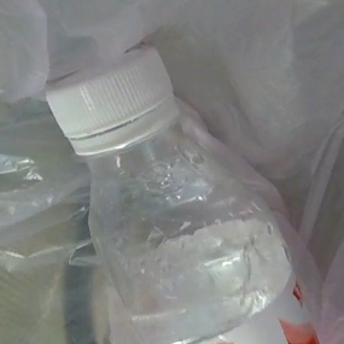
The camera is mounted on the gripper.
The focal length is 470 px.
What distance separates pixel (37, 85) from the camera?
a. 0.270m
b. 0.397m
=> a.
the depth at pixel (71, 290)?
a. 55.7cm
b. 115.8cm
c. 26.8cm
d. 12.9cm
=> c.
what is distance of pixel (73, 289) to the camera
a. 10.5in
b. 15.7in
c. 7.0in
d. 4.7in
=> a.
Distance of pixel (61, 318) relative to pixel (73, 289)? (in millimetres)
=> 19mm
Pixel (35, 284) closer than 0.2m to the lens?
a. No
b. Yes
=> a.
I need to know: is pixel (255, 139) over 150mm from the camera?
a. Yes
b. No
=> a.
